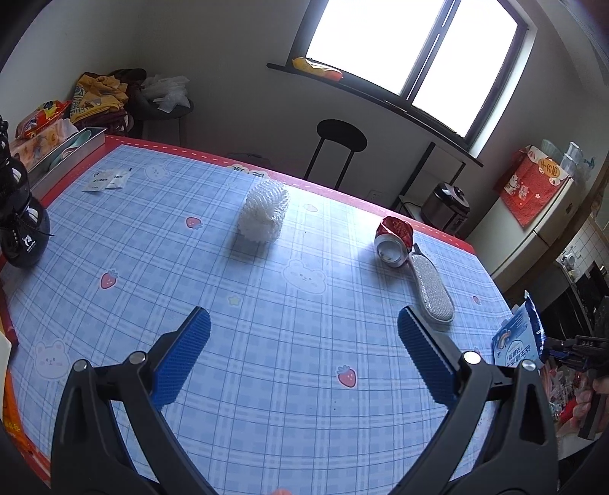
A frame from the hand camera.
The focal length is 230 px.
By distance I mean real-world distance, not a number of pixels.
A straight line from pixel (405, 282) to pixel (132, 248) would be 444 millimeters long.
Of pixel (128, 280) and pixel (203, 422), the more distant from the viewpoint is pixel (128, 280).
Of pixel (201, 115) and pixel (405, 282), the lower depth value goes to pixel (405, 282).
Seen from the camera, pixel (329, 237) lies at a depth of 411 millimeters.
